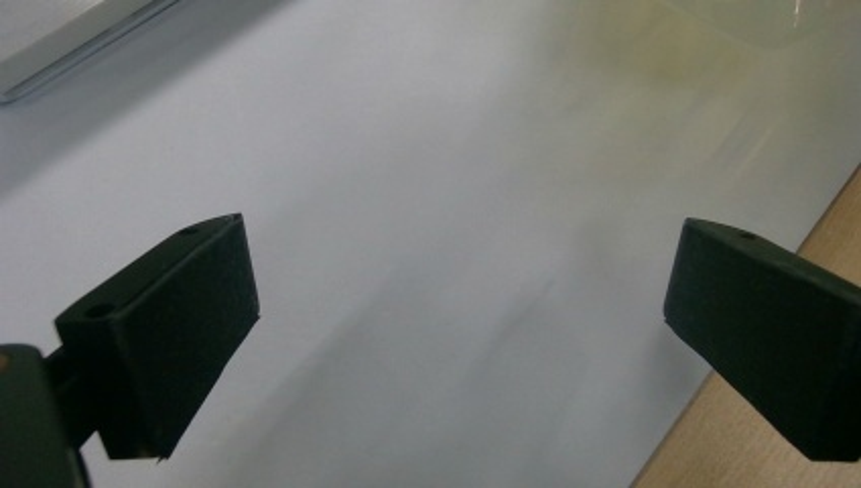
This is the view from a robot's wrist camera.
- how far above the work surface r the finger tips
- 2.0 centimeters.
